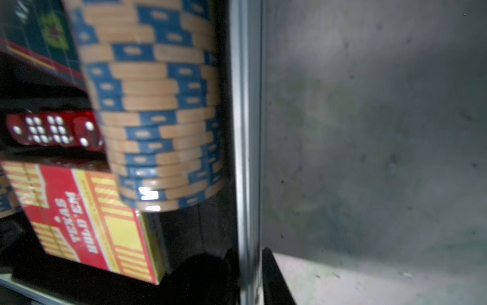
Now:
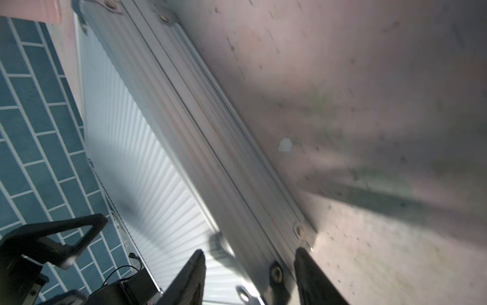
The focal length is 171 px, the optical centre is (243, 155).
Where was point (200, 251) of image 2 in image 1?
moved
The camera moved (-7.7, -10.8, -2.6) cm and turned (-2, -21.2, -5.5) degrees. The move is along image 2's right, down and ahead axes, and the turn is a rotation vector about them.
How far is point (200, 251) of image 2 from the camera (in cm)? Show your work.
Same point in image 1: it moved, so can't triangulate
Depth ~ 8.8 cm
